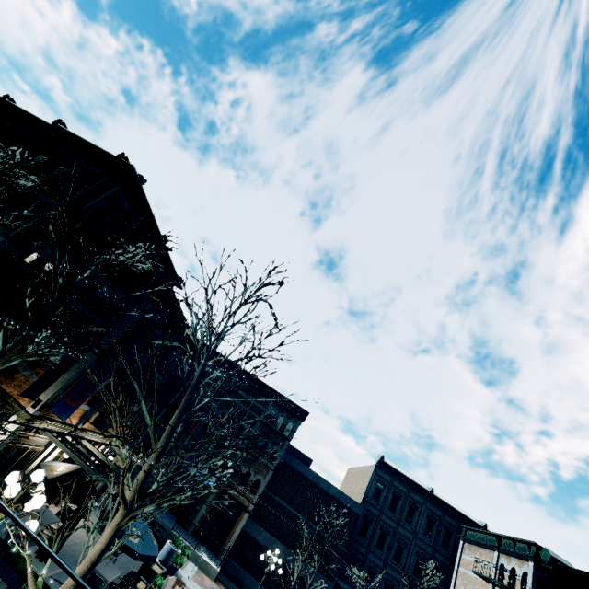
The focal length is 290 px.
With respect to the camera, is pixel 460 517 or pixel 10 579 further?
pixel 460 517

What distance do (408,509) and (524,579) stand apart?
10.2 metres

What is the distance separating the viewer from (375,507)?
86.5 ft

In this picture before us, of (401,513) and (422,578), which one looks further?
(401,513)

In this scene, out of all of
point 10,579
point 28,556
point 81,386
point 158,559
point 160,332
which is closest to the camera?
point 28,556

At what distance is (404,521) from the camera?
1030 inches

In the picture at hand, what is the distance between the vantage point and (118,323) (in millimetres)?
11648

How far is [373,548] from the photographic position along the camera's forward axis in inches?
982

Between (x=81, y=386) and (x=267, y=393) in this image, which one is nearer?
(x=81, y=386)

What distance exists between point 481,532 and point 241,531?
720 inches

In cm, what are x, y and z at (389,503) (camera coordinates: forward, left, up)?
(2677, -866, -1903)

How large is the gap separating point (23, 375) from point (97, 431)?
5077mm

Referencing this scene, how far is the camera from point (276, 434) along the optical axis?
25625 mm

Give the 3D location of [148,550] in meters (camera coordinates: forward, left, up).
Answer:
(10.74, 5.32, -9.35)

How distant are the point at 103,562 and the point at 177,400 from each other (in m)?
14.3

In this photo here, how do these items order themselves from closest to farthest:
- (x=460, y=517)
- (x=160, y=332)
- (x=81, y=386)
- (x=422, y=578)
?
(x=81, y=386), (x=160, y=332), (x=422, y=578), (x=460, y=517)

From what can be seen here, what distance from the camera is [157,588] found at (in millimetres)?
11469

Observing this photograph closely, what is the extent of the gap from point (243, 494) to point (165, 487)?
20.6m

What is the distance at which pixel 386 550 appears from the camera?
2494cm

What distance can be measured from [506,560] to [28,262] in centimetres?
3214

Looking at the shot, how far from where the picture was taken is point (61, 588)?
17.9 feet

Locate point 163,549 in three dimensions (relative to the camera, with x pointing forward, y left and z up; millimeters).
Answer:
(16312, 7264, -14146)

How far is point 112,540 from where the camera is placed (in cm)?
580
